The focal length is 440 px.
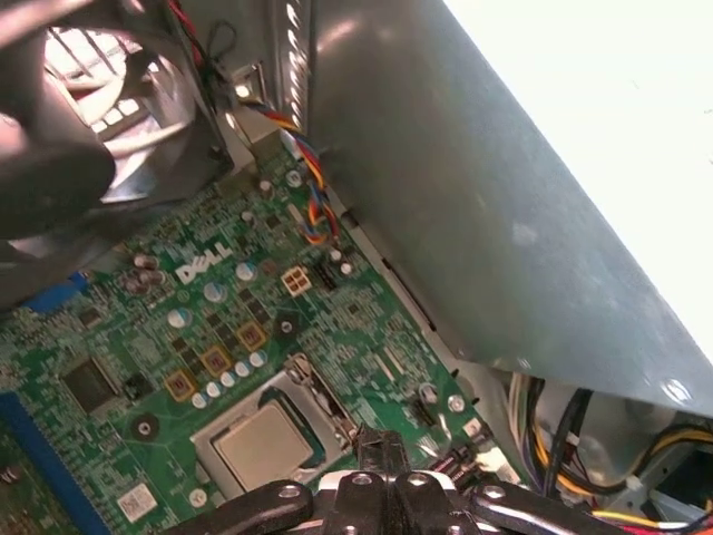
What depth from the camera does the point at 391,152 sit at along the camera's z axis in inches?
5.42

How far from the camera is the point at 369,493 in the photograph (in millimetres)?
103

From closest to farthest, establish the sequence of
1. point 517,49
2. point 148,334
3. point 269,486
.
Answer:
point 517,49 → point 269,486 → point 148,334

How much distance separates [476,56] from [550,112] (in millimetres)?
17

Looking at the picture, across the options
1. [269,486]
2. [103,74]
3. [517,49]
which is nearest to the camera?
[517,49]

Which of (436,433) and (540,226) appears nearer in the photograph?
(540,226)

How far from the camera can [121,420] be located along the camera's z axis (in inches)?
7.60

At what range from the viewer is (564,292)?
0.101m

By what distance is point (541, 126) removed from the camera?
7.7cm

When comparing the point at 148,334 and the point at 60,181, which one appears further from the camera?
the point at 148,334

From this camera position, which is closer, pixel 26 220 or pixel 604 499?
pixel 26 220

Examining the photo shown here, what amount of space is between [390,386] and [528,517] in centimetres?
12.0

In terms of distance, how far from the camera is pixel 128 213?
15.2cm

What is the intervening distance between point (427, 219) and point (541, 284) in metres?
0.049

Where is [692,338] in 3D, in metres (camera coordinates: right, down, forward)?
(0.058, 0.011, 0.076)

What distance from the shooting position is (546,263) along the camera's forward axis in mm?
100

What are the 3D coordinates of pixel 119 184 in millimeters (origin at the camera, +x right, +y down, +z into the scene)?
(-78, -29, 143)

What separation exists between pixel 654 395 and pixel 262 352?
0.497ft

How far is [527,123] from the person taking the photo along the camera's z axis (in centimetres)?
7.8

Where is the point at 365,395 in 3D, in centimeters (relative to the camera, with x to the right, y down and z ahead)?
(0.4, 5.8, 20.8)

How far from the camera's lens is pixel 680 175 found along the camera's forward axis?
0.078 meters

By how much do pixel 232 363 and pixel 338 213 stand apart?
90mm

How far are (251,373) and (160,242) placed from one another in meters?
0.074
